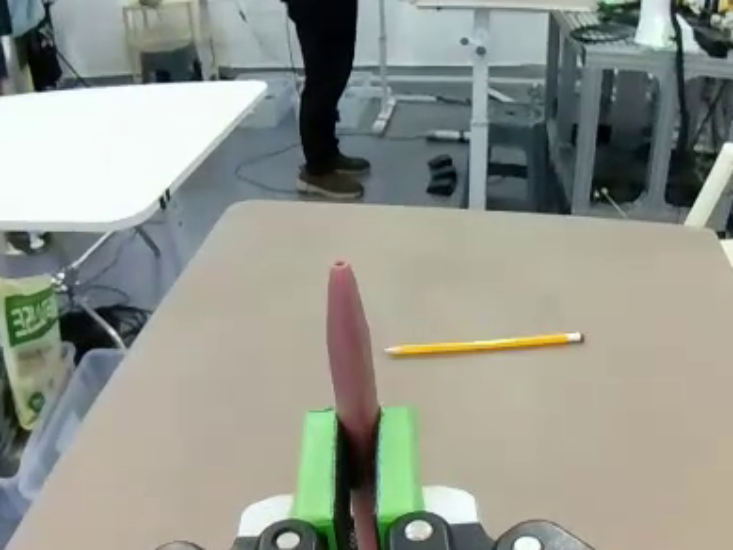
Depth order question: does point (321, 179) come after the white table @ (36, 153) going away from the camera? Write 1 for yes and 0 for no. 1
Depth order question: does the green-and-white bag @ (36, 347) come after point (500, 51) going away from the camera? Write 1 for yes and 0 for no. 0
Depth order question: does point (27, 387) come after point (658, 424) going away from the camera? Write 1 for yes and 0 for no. 1
